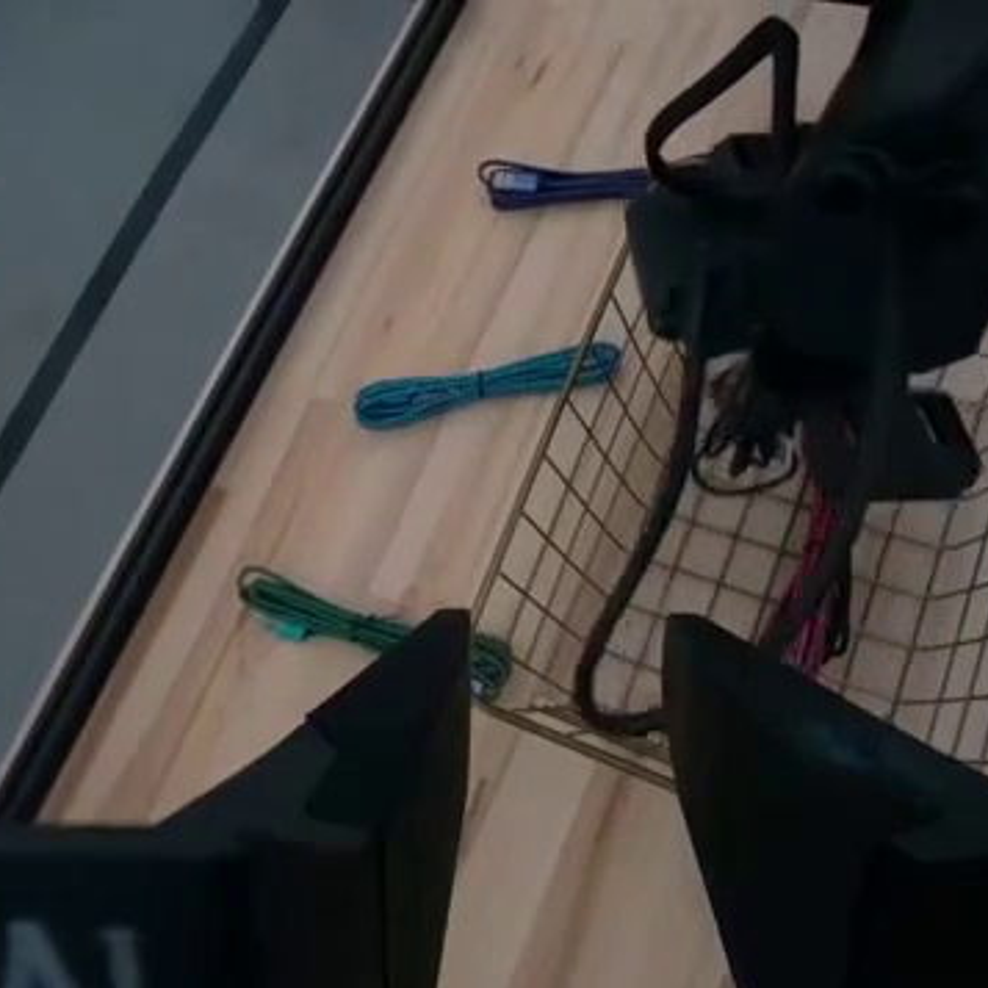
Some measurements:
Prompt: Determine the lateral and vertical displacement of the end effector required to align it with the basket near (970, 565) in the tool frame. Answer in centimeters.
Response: right by 23; down by 13

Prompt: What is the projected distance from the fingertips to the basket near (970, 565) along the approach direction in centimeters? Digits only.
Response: 33

